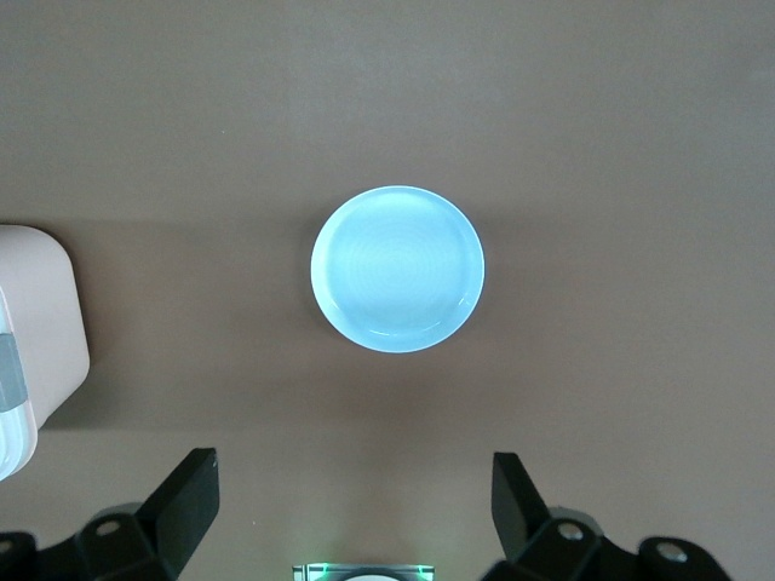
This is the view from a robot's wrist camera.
<question>the light blue plate, width
[meters]</question>
<answer>0.184m</answer>
<question>camera to the light blue plate distance pls
[meters]</question>
<answer>Maybe 0.509m.</answer>
